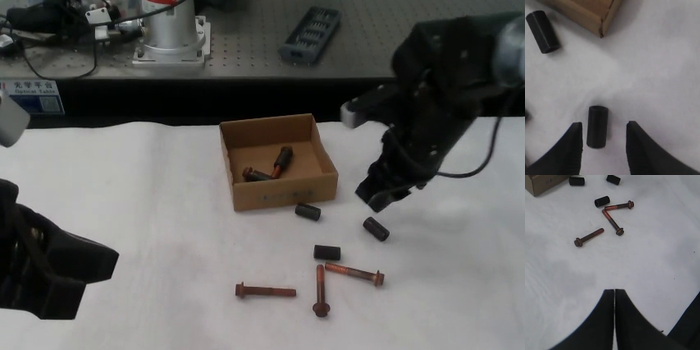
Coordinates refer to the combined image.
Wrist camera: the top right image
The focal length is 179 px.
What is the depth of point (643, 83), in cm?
17.4
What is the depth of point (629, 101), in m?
0.175
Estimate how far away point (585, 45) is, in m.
0.172
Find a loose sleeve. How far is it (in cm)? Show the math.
Location: (597, 124)
Edge pixels: (595, 148), (599, 106)
Apparent span = √((599 - 595)² + (148 - 106)²) = 42 px
Actual span ≈ 3.8 cm
Depth = focal length × actual span / apparent span = 179 × 3.8 / 42 = 16.2 cm
